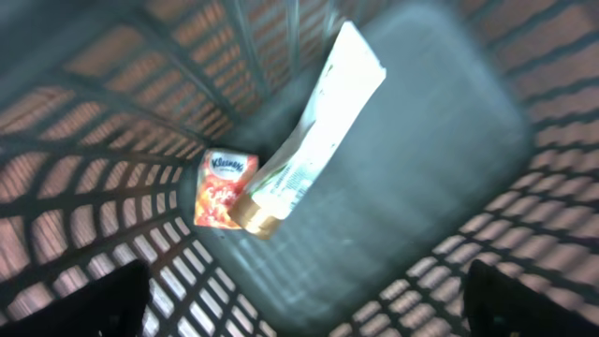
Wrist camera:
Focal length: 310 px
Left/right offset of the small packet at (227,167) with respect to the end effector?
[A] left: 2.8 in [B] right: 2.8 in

[A]

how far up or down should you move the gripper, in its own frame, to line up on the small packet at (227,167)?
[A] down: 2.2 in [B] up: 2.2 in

[A]

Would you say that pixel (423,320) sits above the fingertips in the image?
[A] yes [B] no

[B]

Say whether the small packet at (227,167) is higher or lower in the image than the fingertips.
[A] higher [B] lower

[A]

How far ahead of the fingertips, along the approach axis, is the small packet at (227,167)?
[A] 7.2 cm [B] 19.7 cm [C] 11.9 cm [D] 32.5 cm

[B]

